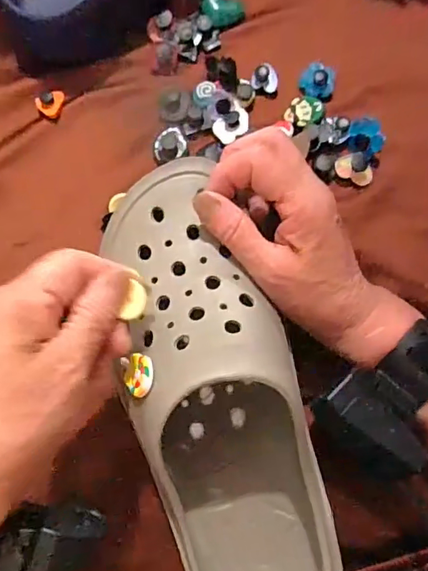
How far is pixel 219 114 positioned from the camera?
0.38 metres

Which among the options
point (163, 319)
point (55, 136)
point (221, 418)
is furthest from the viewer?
point (55, 136)

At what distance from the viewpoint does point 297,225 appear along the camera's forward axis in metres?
0.27

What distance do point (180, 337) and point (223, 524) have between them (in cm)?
12.6

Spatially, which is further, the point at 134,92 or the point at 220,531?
the point at 134,92

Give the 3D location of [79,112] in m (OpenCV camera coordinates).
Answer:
(-0.097, -0.119, 0.387)

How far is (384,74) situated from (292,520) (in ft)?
1.10

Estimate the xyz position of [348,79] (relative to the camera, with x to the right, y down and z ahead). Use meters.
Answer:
(0.104, -0.152, 0.414)

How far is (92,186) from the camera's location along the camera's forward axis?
1.244 feet

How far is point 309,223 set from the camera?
269mm

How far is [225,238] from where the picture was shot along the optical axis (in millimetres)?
280

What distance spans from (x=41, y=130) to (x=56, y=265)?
185 millimetres

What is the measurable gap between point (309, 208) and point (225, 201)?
46 mm

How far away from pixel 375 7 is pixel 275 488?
35.6 centimetres

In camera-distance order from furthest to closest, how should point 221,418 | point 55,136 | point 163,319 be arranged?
point 55,136
point 221,418
point 163,319

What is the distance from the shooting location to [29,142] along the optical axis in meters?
0.38

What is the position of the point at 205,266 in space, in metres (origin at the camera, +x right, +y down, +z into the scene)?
(-0.005, -0.008, 0.288)

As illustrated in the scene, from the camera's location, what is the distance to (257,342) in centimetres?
25.6

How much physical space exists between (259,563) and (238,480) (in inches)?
2.06

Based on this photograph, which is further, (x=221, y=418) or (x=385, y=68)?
(x=385, y=68)

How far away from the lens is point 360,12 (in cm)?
41.2

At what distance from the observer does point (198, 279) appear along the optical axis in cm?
28.4

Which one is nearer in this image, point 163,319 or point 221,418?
point 163,319
